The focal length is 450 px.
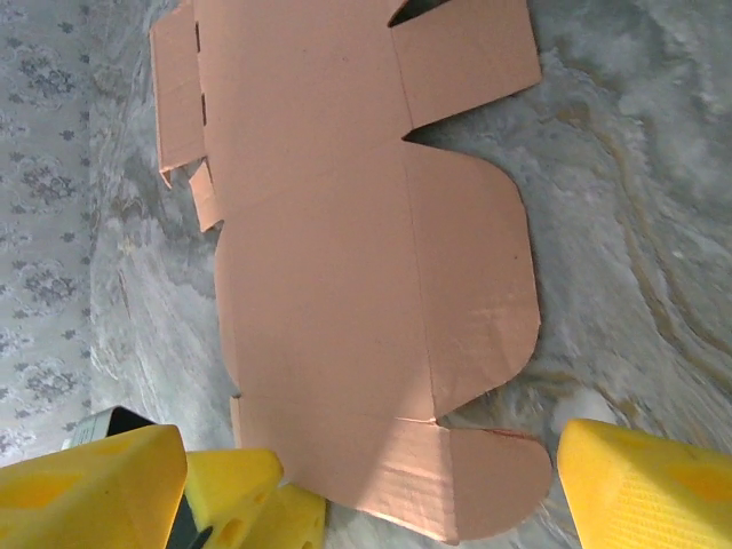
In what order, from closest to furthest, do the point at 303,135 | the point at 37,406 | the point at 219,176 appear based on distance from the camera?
the point at 303,135 → the point at 219,176 → the point at 37,406

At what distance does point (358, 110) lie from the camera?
174mm

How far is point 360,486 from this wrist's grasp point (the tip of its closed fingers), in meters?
0.103

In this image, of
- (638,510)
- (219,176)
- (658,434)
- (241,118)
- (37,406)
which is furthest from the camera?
(37,406)

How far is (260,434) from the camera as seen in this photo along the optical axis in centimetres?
23.9

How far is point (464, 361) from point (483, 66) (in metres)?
0.099

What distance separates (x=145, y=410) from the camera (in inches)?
15.33

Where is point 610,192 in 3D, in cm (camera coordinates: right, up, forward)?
(6.9, 2.3, 12.6)

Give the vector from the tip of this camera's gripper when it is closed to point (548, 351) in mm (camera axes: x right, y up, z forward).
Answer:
(56, 11, 47)

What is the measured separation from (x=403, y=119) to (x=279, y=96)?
0.260 feet

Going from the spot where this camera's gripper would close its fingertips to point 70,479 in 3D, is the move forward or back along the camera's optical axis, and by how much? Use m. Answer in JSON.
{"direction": "back", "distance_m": 0.023}

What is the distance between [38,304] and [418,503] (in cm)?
52.0

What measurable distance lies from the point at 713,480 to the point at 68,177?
60.8 centimetres

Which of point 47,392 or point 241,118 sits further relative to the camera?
point 47,392

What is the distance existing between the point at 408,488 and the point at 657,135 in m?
0.139

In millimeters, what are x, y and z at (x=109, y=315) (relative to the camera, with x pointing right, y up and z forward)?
(-263, -41, 451)

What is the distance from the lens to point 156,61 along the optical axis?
29.5 centimetres

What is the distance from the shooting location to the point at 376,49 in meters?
0.166

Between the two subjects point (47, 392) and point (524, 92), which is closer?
point (524, 92)

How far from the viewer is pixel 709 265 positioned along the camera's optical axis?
11.0cm

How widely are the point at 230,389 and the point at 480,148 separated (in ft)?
0.703

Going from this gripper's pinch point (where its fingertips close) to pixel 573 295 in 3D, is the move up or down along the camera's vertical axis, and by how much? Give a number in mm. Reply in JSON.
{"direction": "up", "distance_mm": 29}

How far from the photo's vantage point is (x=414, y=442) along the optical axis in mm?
161

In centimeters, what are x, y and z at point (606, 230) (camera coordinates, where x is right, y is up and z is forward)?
(6.8, 1.3, 12.7)

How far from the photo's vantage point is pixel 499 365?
0.147 m

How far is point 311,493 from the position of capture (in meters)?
0.211

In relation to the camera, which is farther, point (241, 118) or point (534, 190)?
point (241, 118)
